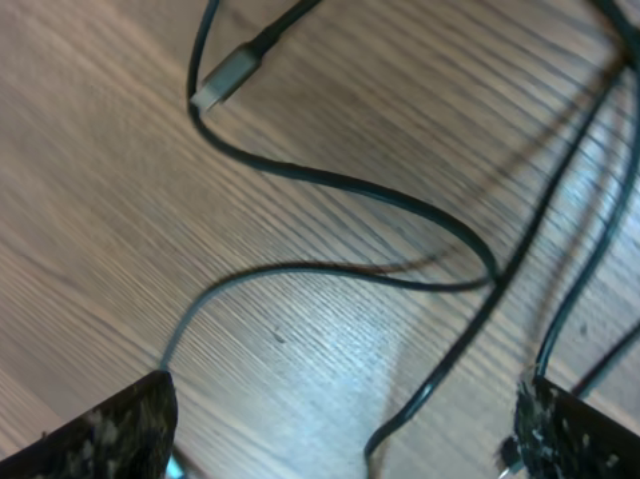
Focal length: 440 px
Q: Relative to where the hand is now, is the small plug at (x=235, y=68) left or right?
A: Going by the photo, left.
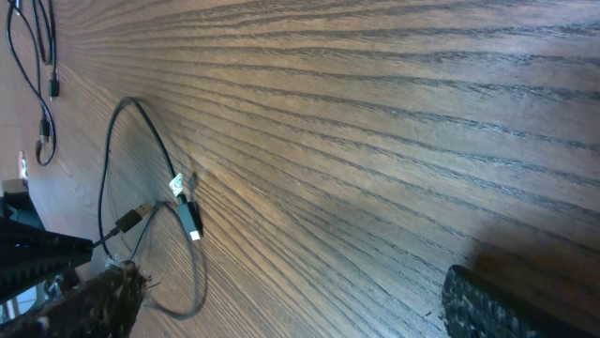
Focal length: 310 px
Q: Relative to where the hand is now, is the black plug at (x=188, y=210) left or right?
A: Going by the photo, left.
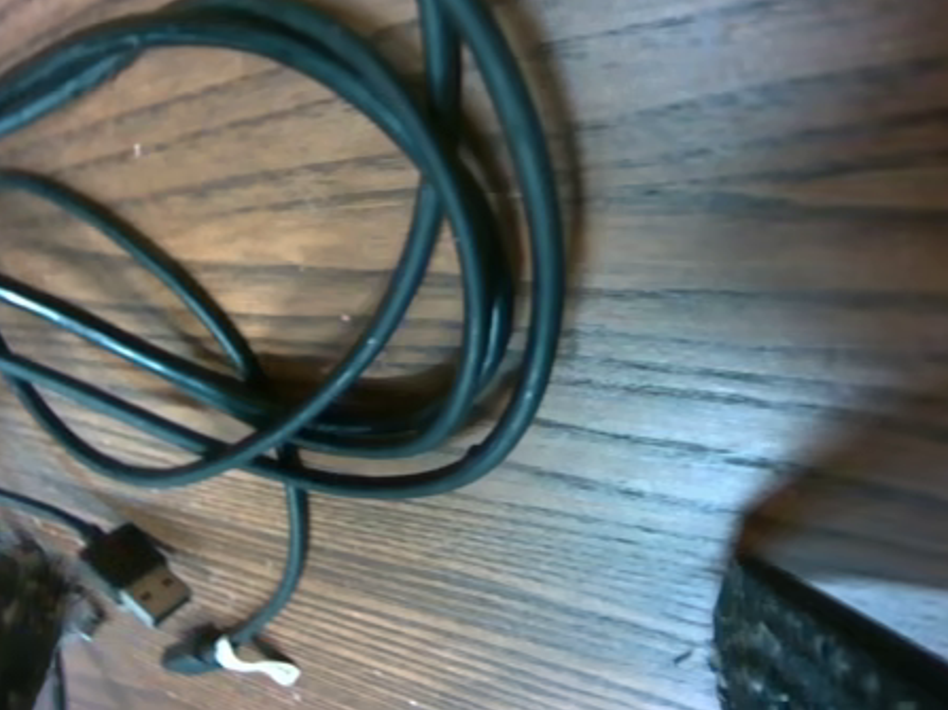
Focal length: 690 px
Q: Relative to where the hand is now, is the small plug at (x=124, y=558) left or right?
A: Going by the photo, left.
